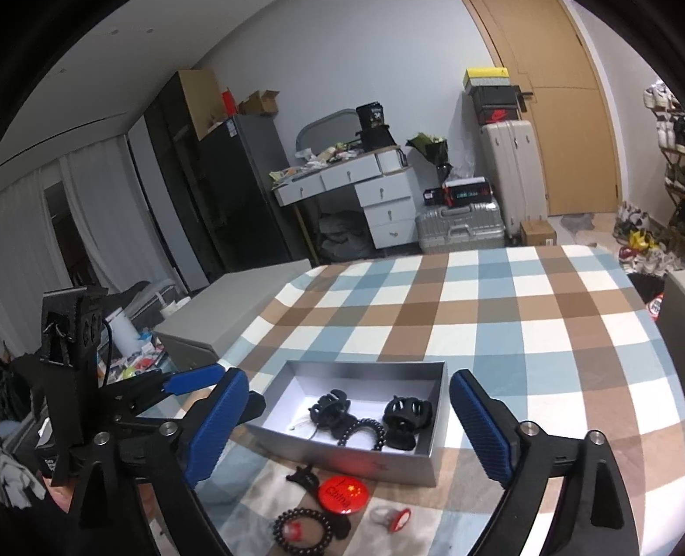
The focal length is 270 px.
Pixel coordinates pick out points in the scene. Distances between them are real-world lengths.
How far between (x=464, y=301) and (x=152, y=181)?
325.7cm

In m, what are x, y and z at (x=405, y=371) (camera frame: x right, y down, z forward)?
(0.059, 0.087, 0.237)

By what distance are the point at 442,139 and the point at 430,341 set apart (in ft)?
5.397

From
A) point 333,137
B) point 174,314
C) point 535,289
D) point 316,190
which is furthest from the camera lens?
point 333,137

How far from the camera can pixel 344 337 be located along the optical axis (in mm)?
415

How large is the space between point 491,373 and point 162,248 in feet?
11.378

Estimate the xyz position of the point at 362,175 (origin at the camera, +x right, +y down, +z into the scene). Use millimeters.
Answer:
(119, -636, 1576)

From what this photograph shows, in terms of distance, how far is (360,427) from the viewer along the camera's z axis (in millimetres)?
246

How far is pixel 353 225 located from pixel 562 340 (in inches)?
71.38

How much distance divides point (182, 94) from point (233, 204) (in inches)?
51.12

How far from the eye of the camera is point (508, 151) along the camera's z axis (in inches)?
44.76

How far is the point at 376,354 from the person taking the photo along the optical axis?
35.1 centimetres

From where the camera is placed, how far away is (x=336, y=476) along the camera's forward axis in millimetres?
195

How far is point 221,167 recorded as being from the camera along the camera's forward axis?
1903mm

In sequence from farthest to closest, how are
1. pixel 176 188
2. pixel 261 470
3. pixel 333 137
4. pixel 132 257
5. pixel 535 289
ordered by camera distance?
pixel 132 257 → pixel 176 188 → pixel 333 137 → pixel 535 289 → pixel 261 470

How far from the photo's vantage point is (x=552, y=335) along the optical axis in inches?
9.94

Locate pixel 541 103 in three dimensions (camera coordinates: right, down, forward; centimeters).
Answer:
(138.6, -128.3, 120.9)

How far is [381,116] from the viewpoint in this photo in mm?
1429

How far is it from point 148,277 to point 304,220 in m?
2.225

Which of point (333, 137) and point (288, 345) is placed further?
point (333, 137)

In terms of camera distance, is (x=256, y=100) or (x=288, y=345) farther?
(x=256, y=100)

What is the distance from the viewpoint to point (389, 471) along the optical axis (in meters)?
0.166

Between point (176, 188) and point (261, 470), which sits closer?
point (261, 470)
